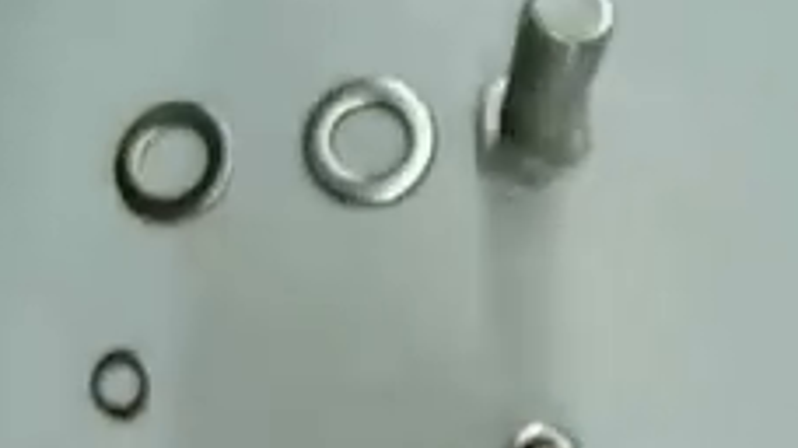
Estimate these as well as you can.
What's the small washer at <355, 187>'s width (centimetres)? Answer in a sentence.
Measured across, the small washer at <355, 187> comes to 3.5 centimetres.
